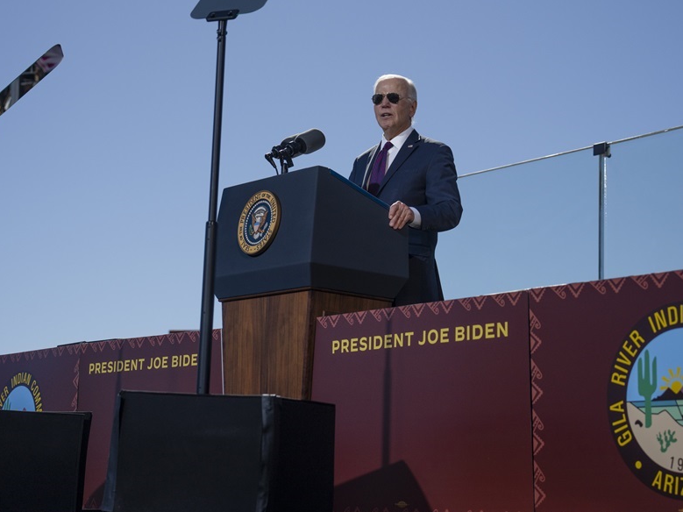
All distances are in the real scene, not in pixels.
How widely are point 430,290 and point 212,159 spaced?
107 cm

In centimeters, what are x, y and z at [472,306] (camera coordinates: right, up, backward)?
(41, -16, -317)

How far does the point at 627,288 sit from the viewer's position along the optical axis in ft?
9.10

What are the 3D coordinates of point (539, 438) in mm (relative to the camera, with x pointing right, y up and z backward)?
(565, -521, -2909)

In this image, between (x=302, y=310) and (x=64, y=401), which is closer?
(x=302, y=310)

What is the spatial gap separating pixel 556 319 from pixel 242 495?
101 cm

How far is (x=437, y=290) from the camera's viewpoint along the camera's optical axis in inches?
163

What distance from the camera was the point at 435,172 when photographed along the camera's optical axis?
410 centimetres

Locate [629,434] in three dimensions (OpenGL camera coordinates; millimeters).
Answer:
(763, -472, -2691)

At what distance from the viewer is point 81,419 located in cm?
372

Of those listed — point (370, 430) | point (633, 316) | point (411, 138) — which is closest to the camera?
point (633, 316)

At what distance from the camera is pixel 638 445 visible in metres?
2.67

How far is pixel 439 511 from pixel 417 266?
1.18 meters

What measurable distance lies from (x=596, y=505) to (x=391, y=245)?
53.4 inches

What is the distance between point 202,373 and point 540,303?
1.14m

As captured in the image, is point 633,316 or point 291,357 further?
point 291,357

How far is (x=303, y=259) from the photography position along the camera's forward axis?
11.5ft

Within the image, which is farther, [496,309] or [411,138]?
[411,138]

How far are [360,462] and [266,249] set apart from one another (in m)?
0.83

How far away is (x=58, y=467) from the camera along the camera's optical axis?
3.70 m

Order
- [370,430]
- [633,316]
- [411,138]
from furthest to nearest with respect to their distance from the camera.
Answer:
1. [411,138]
2. [370,430]
3. [633,316]

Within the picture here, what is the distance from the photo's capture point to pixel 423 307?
3.31m

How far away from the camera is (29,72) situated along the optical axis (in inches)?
188
